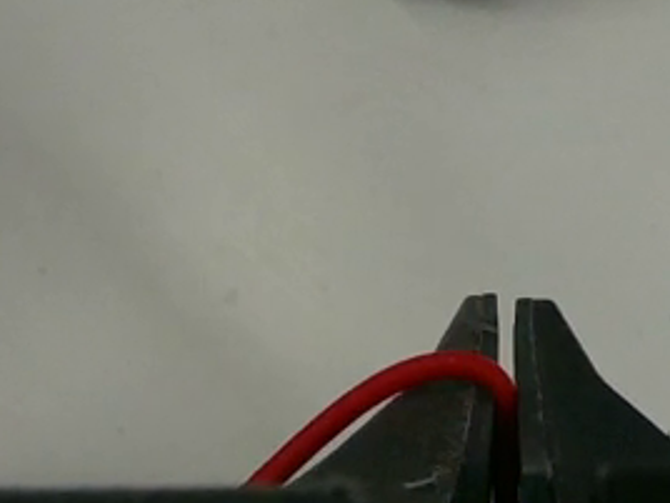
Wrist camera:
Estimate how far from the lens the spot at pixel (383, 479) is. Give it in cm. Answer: That's 8.4 cm.
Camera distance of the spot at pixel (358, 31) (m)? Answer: 0.461 m, roughly.
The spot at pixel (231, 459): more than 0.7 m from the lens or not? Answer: No.
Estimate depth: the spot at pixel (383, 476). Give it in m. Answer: Approximately 0.084 m.
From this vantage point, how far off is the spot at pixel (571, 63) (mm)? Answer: The spot at pixel (571, 63) sits about 447 mm away.
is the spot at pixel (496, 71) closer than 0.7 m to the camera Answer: Yes.
